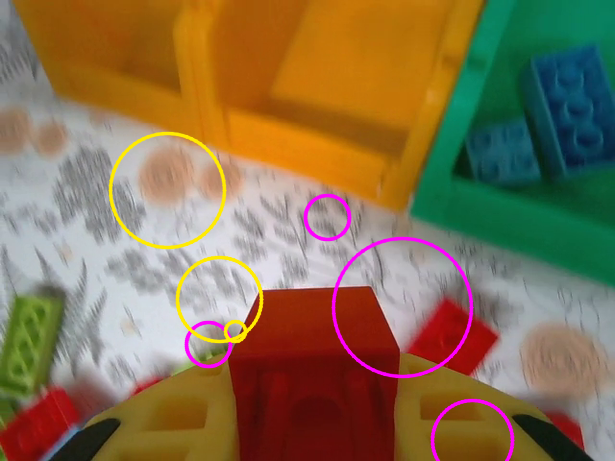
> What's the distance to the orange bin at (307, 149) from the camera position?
19.5cm
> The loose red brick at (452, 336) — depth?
18.6cm
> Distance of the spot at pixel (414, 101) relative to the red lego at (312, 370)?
19.5cm
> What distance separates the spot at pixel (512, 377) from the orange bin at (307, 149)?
16.2cm
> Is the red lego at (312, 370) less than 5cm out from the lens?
no
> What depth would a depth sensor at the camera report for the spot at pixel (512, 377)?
19.6cm
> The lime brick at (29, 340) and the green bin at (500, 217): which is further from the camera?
the lime brick
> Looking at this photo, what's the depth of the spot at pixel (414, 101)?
22.5cm
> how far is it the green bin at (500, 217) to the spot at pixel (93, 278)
25.6cm
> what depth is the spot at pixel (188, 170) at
25.4cm
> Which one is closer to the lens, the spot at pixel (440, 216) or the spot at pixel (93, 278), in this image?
the spot at pixel (440, 216)
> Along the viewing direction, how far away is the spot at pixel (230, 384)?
7.4cm
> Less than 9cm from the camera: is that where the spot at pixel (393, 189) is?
no
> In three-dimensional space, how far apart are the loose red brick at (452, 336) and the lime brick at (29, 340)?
26.8cm
